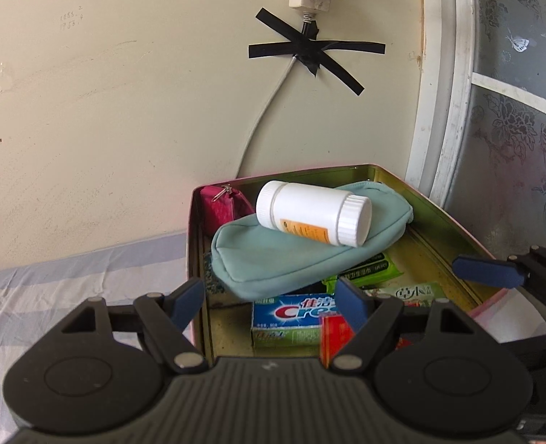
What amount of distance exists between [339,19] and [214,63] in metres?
0.20

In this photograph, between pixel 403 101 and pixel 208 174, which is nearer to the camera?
pixel 208 174

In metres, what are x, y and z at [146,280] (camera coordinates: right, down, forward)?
(-0.159, 0.074, 0.312)

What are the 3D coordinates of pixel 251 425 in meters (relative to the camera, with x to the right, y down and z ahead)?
(-0.004, 0.039, 0.041)

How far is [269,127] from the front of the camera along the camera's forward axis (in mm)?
373

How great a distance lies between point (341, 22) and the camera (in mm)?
314

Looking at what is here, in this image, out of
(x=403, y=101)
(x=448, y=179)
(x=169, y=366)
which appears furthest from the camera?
(x=448, y=179)

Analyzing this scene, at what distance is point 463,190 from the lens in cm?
45.0

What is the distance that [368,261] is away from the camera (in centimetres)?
27.0

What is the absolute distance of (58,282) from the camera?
0.29 meters

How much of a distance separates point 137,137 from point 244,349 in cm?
28.6

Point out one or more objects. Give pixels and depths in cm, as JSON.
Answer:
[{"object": "green packet", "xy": [372, 269], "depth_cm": 26.4}, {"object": "open tin box", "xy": [452, 222], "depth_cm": 28.2}, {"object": "red pouch", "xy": [224, 207], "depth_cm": 31.7}, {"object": "striped cloth", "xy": [58, 287], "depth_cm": 28.7}]

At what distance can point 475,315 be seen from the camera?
172 millimetres

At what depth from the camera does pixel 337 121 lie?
40.6 centimetres

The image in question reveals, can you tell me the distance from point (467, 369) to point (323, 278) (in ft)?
0.66

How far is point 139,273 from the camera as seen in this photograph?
322 mm

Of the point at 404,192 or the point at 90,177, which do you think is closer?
the point at 90,177

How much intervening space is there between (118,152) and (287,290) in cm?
27.7
